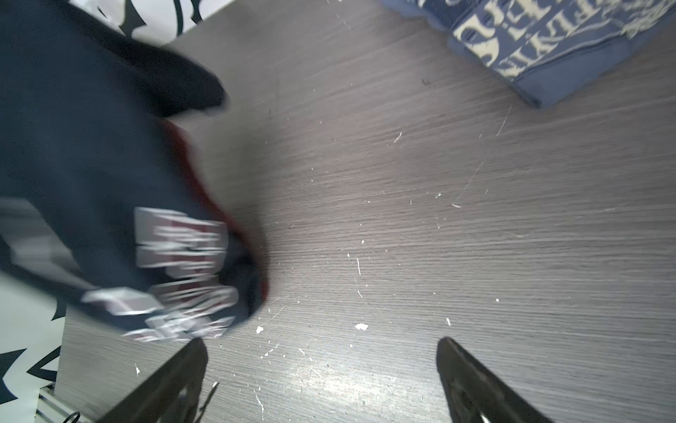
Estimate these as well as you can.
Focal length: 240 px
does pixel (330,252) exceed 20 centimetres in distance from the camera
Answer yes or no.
yes
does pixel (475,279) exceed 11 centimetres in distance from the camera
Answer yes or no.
yes
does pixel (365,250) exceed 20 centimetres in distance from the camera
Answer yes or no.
yes
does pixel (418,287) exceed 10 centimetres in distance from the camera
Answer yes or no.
yes
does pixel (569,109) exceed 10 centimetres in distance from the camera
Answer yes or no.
yes
